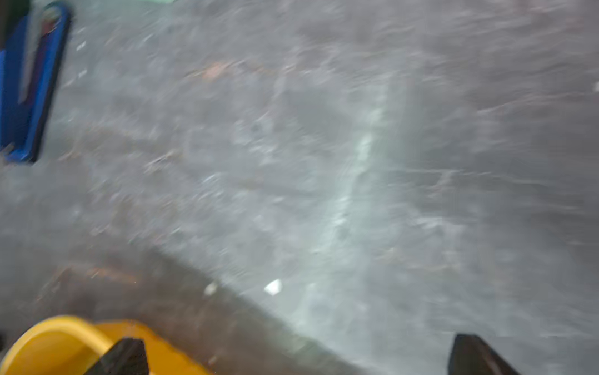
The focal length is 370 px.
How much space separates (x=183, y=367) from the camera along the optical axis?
0.841 ft

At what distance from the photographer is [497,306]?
23.1 centimetres

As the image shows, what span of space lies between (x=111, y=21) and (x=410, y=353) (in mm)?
369

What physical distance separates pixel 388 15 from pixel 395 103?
0.066 metres

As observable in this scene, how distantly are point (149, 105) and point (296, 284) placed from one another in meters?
0.193

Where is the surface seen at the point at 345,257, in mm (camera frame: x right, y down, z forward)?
(31, 43, 260)

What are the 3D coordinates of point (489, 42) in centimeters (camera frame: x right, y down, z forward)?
(13.0, -9.3, 25.0)

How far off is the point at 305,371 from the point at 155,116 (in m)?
0.223

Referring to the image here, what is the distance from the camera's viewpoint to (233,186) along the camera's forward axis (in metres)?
0.291

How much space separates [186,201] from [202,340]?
0.097 meters

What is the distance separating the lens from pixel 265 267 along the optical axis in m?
0.275

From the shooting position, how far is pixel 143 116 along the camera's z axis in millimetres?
324

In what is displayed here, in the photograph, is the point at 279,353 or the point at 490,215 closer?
the point at 490,215

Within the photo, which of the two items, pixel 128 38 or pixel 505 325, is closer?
pixel 505 325

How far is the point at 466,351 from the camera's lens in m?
0.094

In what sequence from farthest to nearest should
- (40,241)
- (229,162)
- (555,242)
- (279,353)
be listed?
(40,241), (229,162), (279,353), (555,242)

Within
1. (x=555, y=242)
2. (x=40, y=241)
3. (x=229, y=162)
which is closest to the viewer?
(x=555, y=242)

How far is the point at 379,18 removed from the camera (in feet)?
0.901

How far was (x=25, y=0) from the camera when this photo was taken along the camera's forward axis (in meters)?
0.326

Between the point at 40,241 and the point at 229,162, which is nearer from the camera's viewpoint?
the point at 229,162

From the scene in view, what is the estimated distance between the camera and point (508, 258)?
0.761ft

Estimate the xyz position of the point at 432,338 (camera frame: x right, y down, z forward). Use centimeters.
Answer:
(8.1, 8.4, 24.0)

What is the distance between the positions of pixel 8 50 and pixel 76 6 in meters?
0.084
